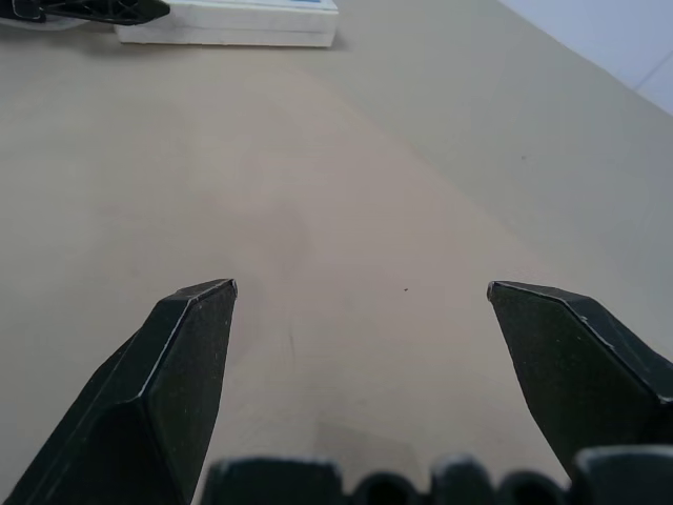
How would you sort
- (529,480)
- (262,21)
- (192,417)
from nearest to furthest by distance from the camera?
(529,480) < (192,417) < (262,21)

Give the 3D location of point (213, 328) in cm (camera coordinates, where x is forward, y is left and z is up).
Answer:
(8.8, 2.5, -1.6)

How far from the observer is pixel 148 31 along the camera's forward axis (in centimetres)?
29.5

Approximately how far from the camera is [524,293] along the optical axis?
8.8 cm

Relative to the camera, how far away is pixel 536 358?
0.08 metres

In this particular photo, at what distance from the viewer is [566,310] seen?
7.4 centimetres

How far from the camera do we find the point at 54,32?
0.904ft

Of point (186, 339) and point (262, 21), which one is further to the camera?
point (262, 21)

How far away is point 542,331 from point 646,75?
2.125 ft

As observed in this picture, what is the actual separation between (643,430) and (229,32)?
35.6 cm

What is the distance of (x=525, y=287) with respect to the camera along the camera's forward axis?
90 millimetres

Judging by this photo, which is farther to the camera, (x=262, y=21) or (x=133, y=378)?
(x=262, y=21)

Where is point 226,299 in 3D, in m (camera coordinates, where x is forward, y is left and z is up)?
(0.099, 0.025, -0.011)

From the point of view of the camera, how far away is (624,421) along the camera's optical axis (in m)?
0.06

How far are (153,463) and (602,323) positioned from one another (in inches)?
2.98

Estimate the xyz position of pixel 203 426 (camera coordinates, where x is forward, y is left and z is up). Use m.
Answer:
(0.078, 0.024, -0.033)

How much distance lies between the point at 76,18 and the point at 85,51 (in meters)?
0.02

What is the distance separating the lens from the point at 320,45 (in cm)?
37.8

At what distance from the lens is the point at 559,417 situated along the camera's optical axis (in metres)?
0.08

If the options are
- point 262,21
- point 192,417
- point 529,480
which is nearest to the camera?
point 529,480

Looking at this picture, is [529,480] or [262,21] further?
[262,21]

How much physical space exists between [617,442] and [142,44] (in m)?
0.35
